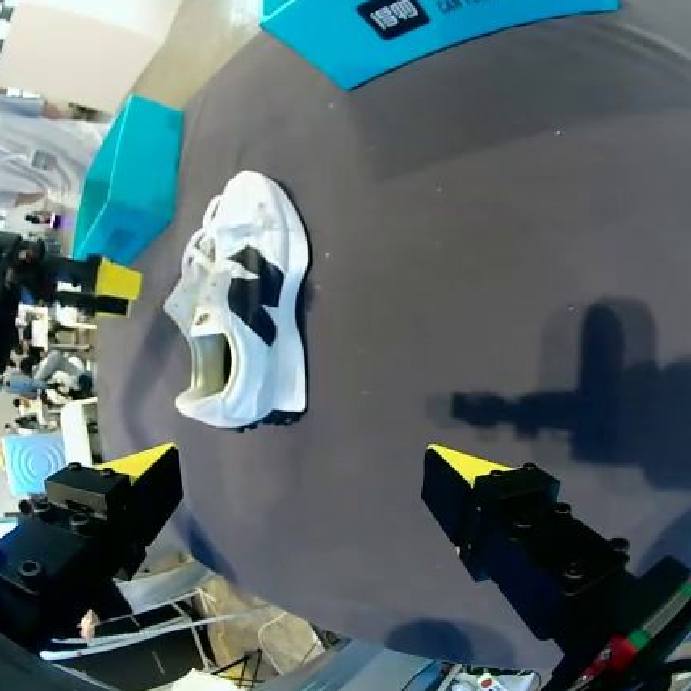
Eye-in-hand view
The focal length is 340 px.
Operator: Where along the depth axis is the shoe at (233, 301), counting from the camera (millimeters)?
Robot: 309 millimeters
Operator: Determine whether the shoe at (233, 301) is narrower than 100 millimeters. Return a boolean.
Robot: false
Operator: Camera-to-teal shoebox at (128, 196) range (millimeters)?
Robot: 520 millimeters
